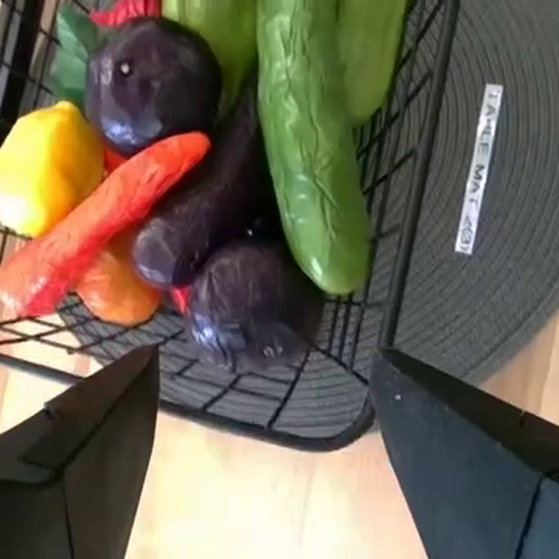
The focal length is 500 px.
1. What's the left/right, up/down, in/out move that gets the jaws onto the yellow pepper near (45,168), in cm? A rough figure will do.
10 centimetres left; 2 centimetres up; 16 centimetres forward
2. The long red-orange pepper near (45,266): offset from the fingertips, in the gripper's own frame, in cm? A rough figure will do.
10 centimetres left; 2 centimetres down; 14 centimetres forward
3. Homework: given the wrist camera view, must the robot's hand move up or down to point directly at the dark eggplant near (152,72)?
up
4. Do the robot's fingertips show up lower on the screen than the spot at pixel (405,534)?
no
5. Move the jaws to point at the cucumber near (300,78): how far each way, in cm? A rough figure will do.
2 centimetres right; 6 centimetres up
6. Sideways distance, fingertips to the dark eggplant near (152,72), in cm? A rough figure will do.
4 centimetres left
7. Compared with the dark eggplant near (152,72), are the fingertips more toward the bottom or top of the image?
bottom
